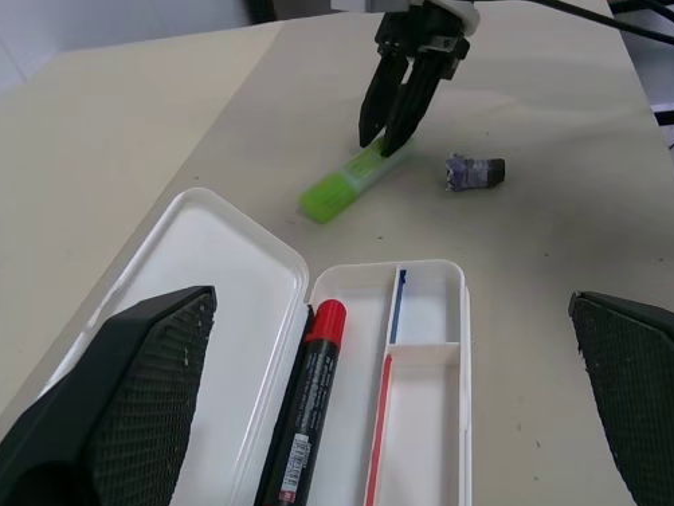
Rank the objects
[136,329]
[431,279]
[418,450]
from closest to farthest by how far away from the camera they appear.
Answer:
[136,329]
[418,450]
[431,279]

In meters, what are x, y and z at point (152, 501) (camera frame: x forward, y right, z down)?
(0.073, -0.026, 0.034)

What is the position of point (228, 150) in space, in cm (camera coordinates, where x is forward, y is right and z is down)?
(49.6, -10.0, -9.4)

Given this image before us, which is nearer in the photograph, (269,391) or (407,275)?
(269,391)

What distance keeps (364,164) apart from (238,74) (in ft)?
1.046

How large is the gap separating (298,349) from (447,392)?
7.9 cm

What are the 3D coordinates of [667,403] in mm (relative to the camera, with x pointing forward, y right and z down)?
(70, 46, 21)

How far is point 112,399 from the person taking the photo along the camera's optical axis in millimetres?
64

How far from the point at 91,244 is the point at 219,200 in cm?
20.0

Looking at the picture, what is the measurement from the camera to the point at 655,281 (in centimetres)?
26.8

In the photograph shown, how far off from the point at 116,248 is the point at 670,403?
414 mm

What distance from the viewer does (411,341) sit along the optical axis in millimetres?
276

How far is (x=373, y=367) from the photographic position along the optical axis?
0.270 meters

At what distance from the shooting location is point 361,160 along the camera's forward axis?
40.3 centimetres

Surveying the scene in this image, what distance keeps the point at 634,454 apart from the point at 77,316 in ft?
1.213

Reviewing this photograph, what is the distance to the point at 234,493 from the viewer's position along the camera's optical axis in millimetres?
215

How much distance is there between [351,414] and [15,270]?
33.0cm

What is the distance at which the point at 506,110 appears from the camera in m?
0.432

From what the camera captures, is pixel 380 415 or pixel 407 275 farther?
pixel 407 275

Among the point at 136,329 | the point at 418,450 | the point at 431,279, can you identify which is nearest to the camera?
the point at 136,329

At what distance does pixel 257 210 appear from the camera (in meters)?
0.409

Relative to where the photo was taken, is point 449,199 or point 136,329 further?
point 449,199

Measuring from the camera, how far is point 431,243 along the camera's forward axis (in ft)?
1.090
